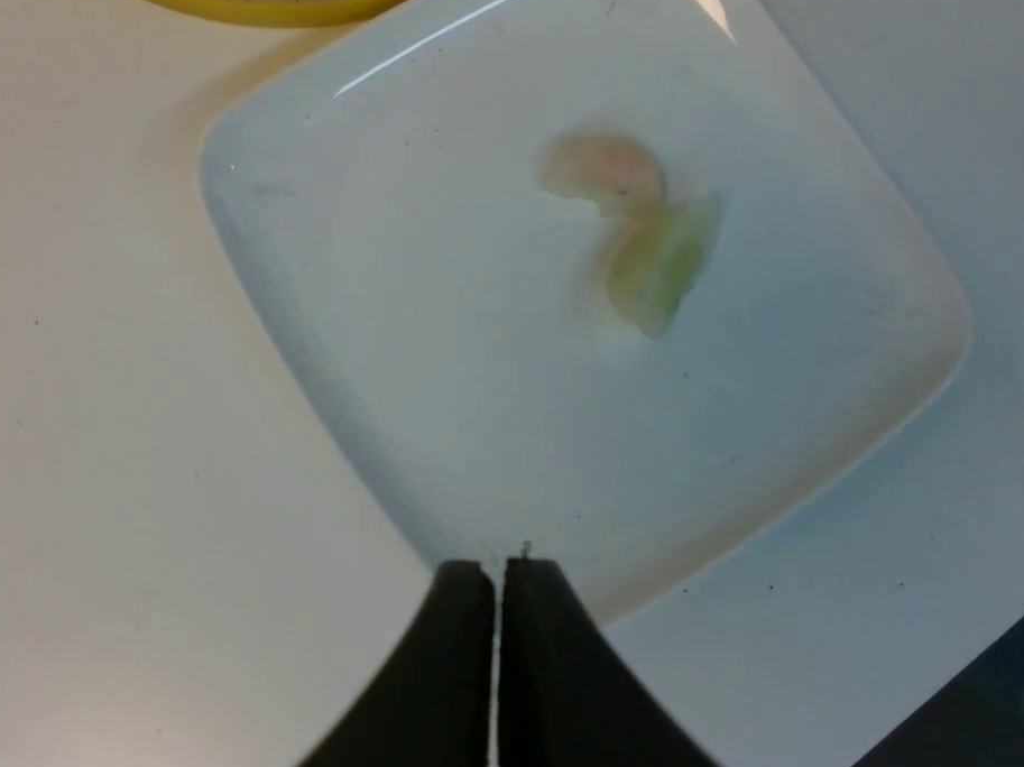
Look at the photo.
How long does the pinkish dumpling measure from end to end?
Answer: Approximately 0.05 m.
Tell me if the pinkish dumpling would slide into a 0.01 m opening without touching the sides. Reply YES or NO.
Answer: NO.
